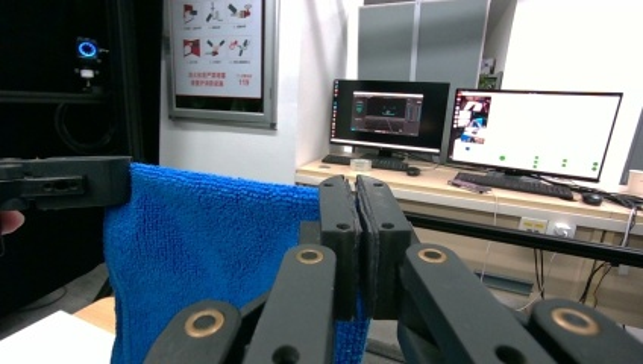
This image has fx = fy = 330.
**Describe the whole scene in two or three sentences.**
A blue cloth hangs between a black gripper in the foreground and another black gripping device at the left edge. Behind them, a light wooden desk holds two monitors that are switched on, along with keyboards and mice. A framed poster with pictures and writing hangs on the white wall, and a dark area with a glowing blue ring is on the left.

**What is the distance between the camera and the surface at (536, 40), in m? Number only.**
3.12

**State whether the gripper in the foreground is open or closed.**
The gripper is closed.

**closer to camera: the blue towel near (205, 251) or the surface at (263, 155)?**
blue towel near (205, 251)

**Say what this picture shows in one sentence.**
A black gripper holds a blue cloth by its corner, with another black gripper holding the cloth at the left, in a room with computer monitors on a desk.

**How far into the scene is the surface at (437, 55), counting from the camera, in m? Number only.**
1.77

